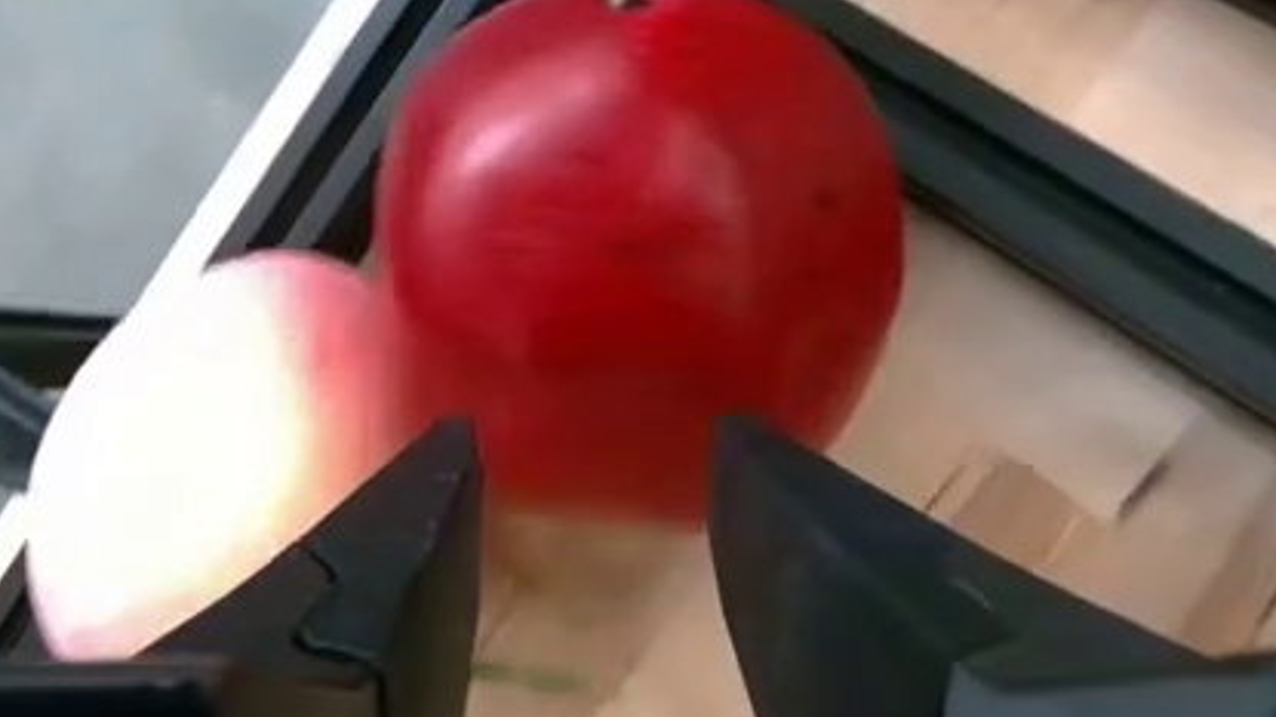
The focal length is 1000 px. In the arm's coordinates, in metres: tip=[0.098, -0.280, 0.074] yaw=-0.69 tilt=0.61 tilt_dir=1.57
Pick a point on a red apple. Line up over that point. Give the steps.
Red apple: at (644, 253)
Where the gripper would land: (664, 438)
Offset right in the image ≈ 0.000 m
Offset up in the image ≈ 0.023 m
Image right, in the arm's axes = (cos(yaw), sin(yaw)) = (cos(-0.69), sin(-0.69)) = (0.771, -0.637)
Image up, in the arm's axes = (-sin(yaw), cos(yaw)) = (0.637, 0.771)
Move = offset right * image right + offset up * image up = 0.000 * (0.771, -0.637) + 0.023 * (0.637, 0.771) = (0.015, 0.018) m
Target = tip + move = (0.098, -0.280) + (0.015, 0.018) = (0.113, -0.262) m
Length of the move = sqrt(0.015^2 + 0.018^2) = 0.023 m
Already lined up (within 0.02 m)? 0.023 >= 0.02, so no
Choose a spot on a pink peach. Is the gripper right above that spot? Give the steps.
Pink peach: at (201, 450)
Where the gripper would land: (664, 438)
Offset right in the image ≈ -0.068 m
Offset up in the image ≈ -0.003 m
Image right, in the arm's axes = (cos(yaw), sin(yaw)) = (cos(-0.69), sin(-0.69)) = (0.771, -0.637)
Image up, in the arm's axes = (-sin(yaw), cos(yaw)) = (0.637, 0.771)
Move = offset right * image right + offset up * image up = -0.068 * (0.771, -0.637) + (-0.003) * (0.637, 0.771) = (-0.054, 0.041) m
Target = tip + move = (0.098, -0.280) + (-0.054, 0.041) = (0.044, -0.239) m
Length of the move = sqrt((-0.054)^2 + 0.041^2) = 0.068 m
Lined up (within 0.02 m)? 0.068 >= 0.02, so no
